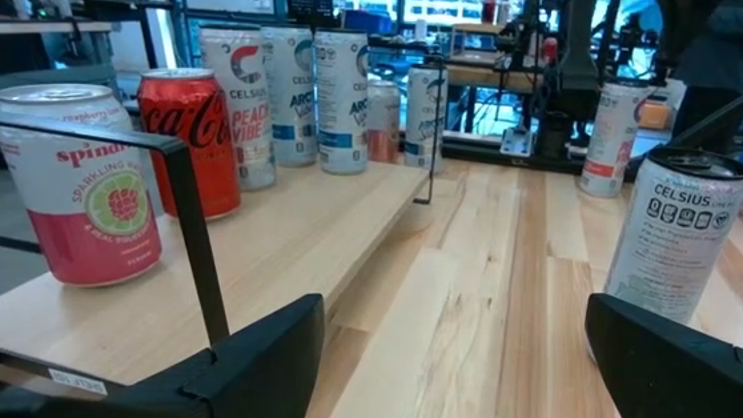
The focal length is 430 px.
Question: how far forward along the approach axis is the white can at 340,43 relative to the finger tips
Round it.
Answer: 37 cm

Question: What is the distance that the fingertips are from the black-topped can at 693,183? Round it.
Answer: 20 cm

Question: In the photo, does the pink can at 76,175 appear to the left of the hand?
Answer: yes

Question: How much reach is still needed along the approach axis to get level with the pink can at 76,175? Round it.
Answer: 14 cm

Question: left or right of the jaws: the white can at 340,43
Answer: left

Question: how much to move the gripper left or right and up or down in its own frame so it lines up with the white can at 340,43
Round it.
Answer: 9 cm to the left, 9 cm up

